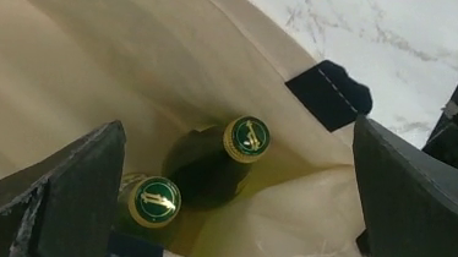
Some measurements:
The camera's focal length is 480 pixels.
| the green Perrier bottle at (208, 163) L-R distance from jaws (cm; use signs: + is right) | -2.2 |
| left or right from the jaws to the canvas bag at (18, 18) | left |
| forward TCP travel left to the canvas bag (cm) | 25.2 |
